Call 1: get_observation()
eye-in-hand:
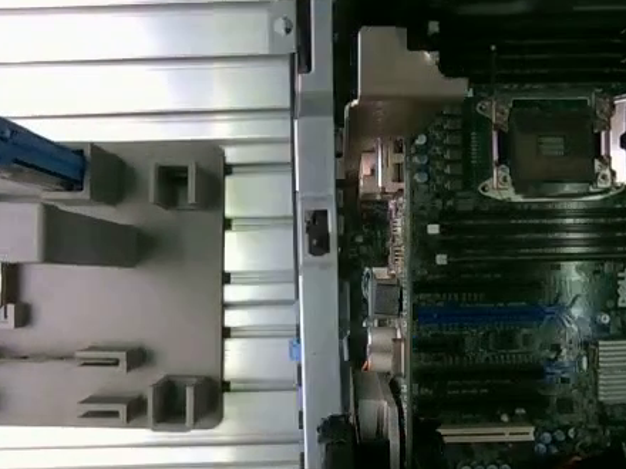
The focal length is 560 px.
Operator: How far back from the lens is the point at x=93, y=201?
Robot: 38.5 cm
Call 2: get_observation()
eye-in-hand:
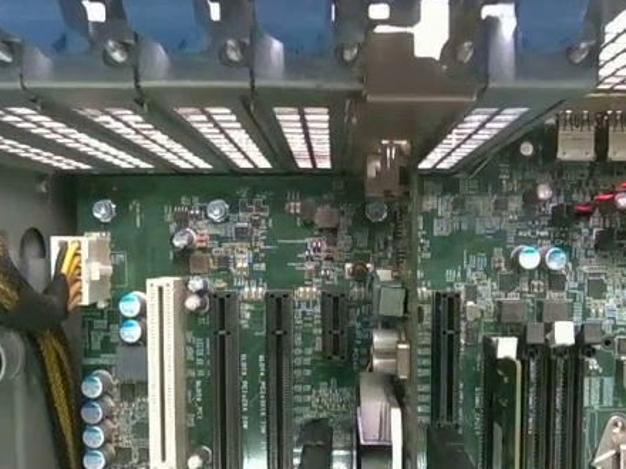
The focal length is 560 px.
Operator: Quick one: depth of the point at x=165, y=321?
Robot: 19.8 cm
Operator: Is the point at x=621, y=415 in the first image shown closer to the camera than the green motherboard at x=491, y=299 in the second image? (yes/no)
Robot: No
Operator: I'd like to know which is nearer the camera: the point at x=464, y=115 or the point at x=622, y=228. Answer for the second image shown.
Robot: The point at x=464, y=115
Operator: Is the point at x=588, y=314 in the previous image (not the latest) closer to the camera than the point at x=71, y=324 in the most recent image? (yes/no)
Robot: No
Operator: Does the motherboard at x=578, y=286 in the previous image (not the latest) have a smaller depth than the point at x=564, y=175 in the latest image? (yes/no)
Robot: No
